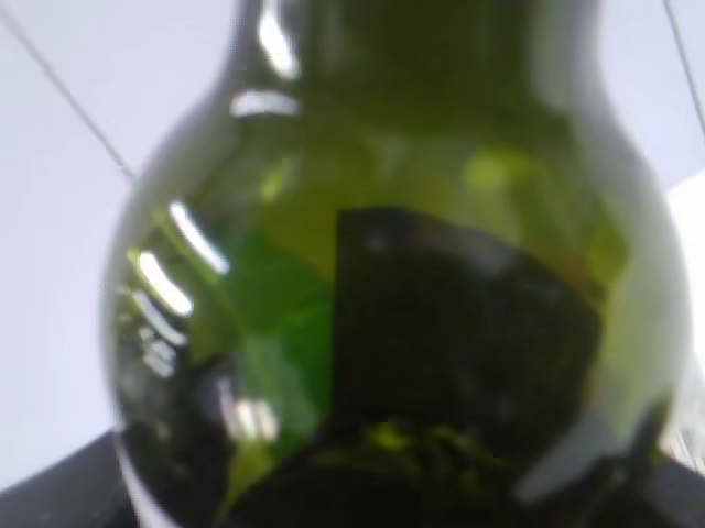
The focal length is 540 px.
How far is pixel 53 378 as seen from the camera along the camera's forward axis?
45.4 cm

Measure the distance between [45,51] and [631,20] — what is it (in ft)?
1.424

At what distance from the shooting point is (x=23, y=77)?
382mm

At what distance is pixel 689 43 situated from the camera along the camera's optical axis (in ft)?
1.423

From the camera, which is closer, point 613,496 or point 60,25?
point 613,496

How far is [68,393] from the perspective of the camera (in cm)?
46.0

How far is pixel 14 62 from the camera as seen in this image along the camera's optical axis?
37.8 centimetres

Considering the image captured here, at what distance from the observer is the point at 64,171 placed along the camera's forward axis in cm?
40.5

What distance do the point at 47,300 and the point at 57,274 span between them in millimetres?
25

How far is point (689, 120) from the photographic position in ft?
1.485

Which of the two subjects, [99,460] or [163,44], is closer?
[99,460]

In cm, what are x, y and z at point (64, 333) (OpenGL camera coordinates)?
(-23.8, -6.9, -44.5)

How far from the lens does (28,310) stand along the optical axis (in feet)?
1.427

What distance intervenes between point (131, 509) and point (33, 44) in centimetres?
40.7

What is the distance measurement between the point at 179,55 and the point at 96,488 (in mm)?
378

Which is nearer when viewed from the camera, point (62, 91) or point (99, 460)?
point (99, 460)

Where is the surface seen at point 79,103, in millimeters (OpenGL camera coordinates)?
(-199, 105, -394)

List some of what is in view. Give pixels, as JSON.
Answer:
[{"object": "bottle", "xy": [375, 286]}]
